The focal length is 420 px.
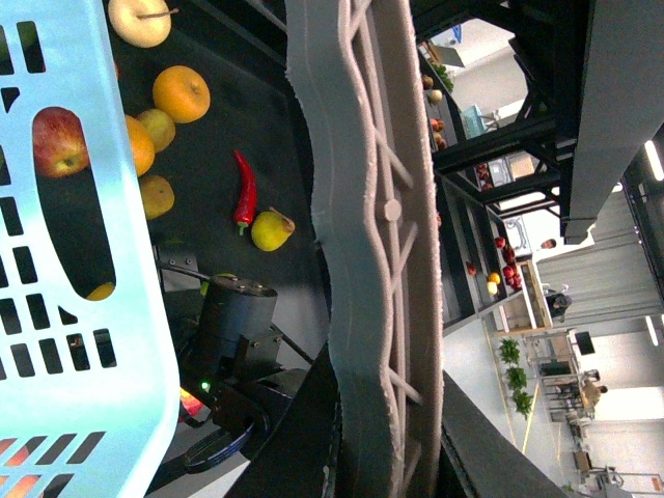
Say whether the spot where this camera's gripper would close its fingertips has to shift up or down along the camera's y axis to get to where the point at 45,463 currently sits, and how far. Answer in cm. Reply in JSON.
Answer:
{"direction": "down", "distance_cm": 9.4}

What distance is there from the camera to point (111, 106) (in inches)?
8.57

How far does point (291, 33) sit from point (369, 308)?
0.160 ft

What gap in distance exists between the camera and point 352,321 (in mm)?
68

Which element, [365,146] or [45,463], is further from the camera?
[45,463]

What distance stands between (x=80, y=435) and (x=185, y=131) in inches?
20.92

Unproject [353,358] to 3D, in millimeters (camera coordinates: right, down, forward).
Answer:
(4, 17, 67)

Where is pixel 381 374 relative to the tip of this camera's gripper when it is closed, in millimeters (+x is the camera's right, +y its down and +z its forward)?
(-1, -3, -38)

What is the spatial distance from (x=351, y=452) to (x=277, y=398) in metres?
0.259

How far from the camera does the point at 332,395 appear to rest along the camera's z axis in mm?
72

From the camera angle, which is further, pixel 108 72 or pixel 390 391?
pixel 108 72

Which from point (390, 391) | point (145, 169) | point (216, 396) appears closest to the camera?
point (390, 391)

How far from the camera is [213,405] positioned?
33.8 centimetres

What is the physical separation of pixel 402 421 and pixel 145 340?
8.06 inches

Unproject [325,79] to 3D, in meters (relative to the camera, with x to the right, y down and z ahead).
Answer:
(-0.001, -0.028, 0.067)

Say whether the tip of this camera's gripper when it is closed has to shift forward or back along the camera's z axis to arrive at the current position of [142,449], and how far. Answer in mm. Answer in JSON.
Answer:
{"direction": "forward", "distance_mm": 116}

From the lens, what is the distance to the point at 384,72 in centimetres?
7.1

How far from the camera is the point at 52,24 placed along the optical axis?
0.205 m

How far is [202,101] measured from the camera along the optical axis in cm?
63.9

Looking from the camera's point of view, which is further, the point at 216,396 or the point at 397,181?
the point at 216,396

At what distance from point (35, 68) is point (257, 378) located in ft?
0.829

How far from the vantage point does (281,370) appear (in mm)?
373

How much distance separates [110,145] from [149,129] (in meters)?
0.377

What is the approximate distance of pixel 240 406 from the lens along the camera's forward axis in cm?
31.9

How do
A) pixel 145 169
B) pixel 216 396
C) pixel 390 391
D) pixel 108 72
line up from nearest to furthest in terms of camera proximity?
pixel 390 391 < pixel 108 72 < pixel 216 396 < pixel 145 169

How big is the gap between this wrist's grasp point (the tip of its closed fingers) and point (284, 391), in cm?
23.8

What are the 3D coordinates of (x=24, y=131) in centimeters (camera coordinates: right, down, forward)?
(-16.2, -6.5, 21.6)
